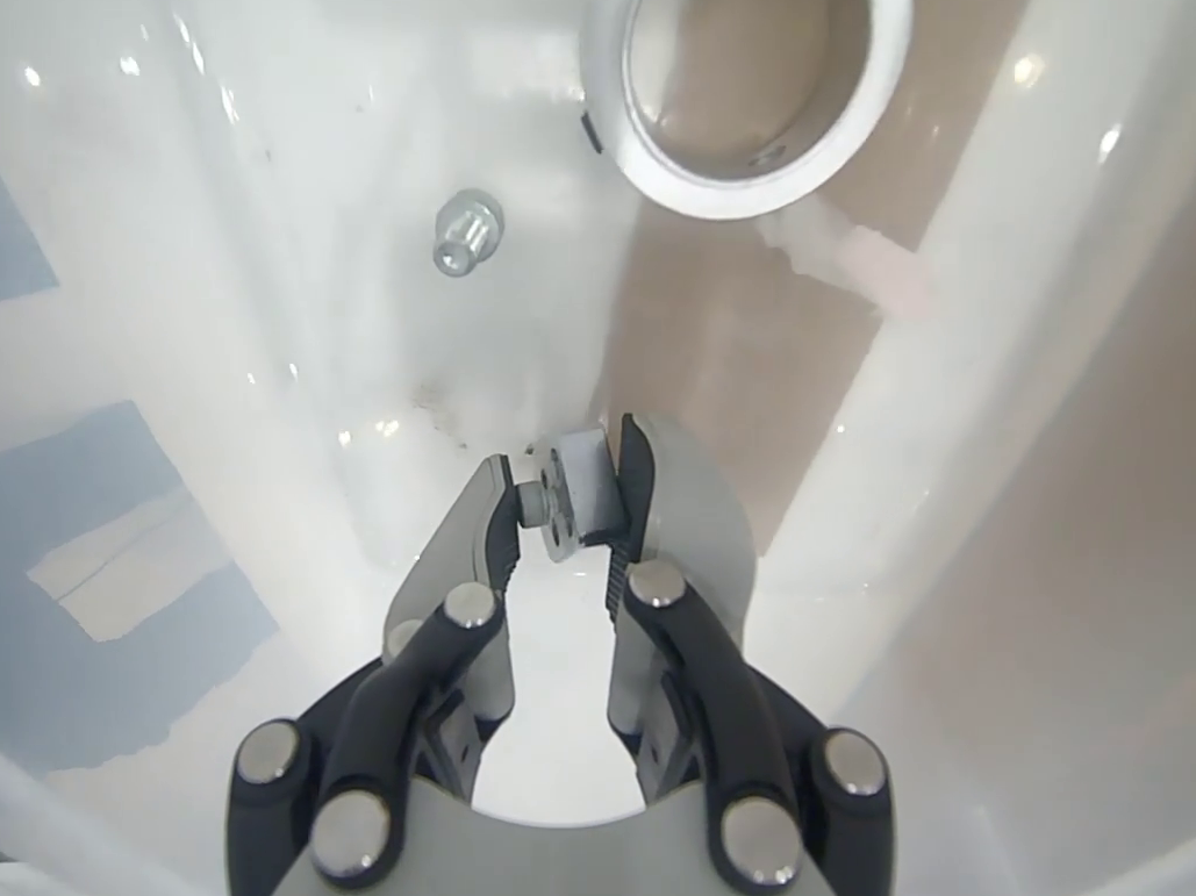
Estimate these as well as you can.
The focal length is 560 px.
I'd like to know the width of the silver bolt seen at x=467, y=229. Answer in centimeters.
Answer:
1.4 cm
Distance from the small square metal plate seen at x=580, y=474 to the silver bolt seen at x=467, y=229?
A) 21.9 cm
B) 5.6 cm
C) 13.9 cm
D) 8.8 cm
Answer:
B
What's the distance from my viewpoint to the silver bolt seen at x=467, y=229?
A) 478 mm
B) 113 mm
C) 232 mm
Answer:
B
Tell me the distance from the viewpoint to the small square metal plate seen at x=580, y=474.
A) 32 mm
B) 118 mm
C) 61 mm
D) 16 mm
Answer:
B
